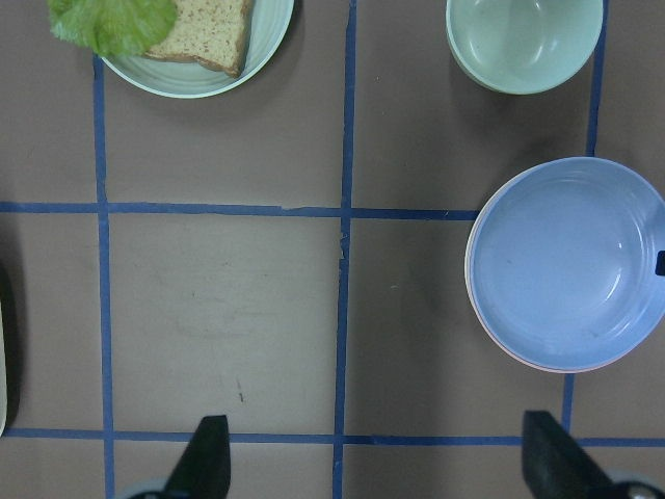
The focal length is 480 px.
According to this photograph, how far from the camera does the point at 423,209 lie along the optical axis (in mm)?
487

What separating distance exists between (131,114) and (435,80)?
0.301 m

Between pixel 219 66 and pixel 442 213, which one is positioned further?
pixel 442 213

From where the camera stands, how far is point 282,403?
0.509 m

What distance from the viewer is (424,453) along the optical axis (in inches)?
20.37

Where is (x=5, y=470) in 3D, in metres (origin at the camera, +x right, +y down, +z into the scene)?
(-0.358, 0.240, 0.515)

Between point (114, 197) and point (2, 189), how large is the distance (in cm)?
11.3

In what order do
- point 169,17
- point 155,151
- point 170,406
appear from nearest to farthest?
point 169,17, point 155,151, point 170,406

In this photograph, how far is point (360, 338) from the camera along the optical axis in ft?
1.646

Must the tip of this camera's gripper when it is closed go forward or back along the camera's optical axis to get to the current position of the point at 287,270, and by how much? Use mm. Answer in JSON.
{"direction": "forward", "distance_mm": 332}

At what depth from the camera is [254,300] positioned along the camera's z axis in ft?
1.624

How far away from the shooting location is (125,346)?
1.640 feet

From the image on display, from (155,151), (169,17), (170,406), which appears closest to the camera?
(169,17)

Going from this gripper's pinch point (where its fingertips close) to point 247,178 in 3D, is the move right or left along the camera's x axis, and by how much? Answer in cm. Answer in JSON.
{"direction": "left", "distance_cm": 10.1}

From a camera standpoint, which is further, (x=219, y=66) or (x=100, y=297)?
(x=100, y=297)

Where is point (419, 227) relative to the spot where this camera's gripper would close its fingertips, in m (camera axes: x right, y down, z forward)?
(0.072, -0.080, 0.329)

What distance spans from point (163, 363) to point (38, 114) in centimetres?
27.8

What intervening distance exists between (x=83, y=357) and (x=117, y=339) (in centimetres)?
4.2

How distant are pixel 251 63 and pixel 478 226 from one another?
26.4 centimetres

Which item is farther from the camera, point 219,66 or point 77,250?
point 77,250

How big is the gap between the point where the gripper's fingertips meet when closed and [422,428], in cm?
38.7

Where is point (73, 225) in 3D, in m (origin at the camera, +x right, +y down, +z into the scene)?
(-0.267, -0.024, 0.485)

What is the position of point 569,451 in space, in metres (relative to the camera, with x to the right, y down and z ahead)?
(0.058, 0.051, 0.120)

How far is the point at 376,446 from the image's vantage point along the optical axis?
51.6cm

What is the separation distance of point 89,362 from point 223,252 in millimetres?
184

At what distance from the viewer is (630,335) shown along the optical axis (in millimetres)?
471

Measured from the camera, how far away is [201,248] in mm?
488
